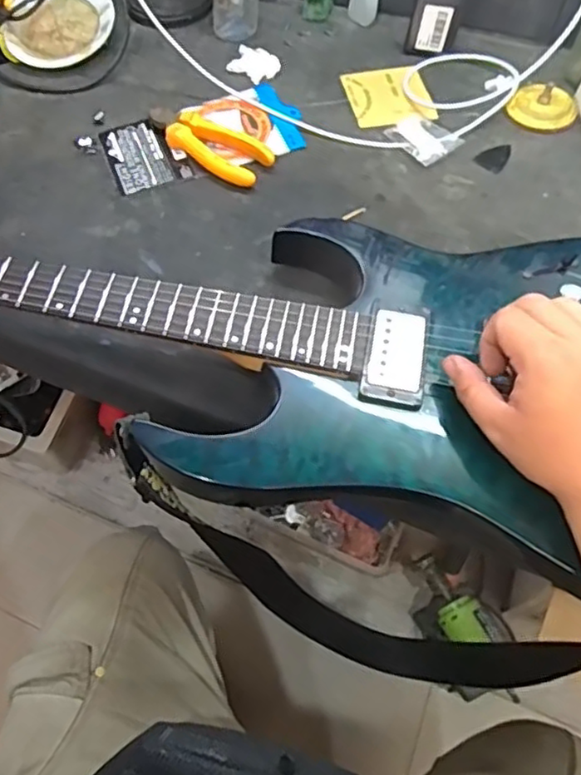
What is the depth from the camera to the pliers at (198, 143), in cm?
68.0
